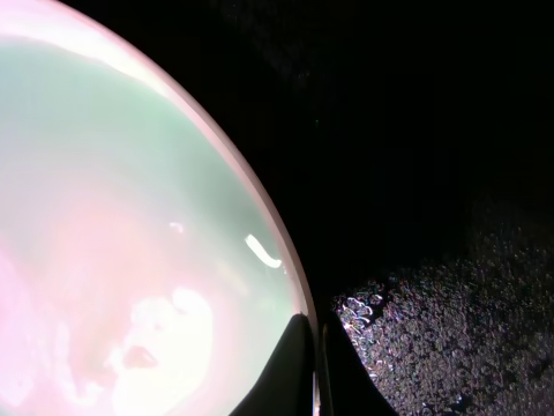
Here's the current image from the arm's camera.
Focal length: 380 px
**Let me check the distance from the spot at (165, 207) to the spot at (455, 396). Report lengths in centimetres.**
About 10 cm

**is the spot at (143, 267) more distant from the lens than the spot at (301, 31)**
Yes

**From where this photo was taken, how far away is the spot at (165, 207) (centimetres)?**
About 11 cm

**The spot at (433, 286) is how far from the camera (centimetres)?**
About 10 cm

